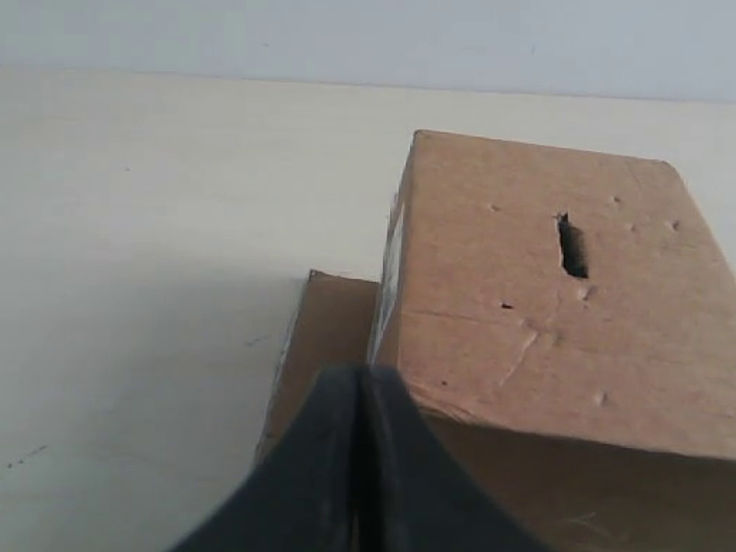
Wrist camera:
So how far away from us is the spot at [56, 420] in this picture? No need to be exact. Answer in a sentence. -> The camera sees the spot at [56, 420] at a depth of 13 inches.
dist the spot at [217, 541] to the spot at [246, 83]? No need to be exact. Answer in a sentence. -> The actual distance between the spot at [217, 541] and the spot at [246, 83] is close to 25 inches.
Depth ordering question: the spot at [246, 83] in front of the spot at [217, 541] relative to the camera? Write 1 for yes and 0 for no. -> 0
Give me the depth of the spot at [60, 484]. No need to be exact. Answer in a sentence. -> Looking through the camera, the spot at [60, 484] is about 12 inches away.
I want to know how far the spot at [44, 521] is from the camera. No need to be exact. Answer in a sentence. -> Measured from the camera, the spot at [44, 521] is 12 inches away.
Estimate the distance from the camera to the spot at [375, 417]. No need to be exact. Answer in a sentence. -> Seen from the camera, the spot at [375, 417] lies at a depth of 4 inches.
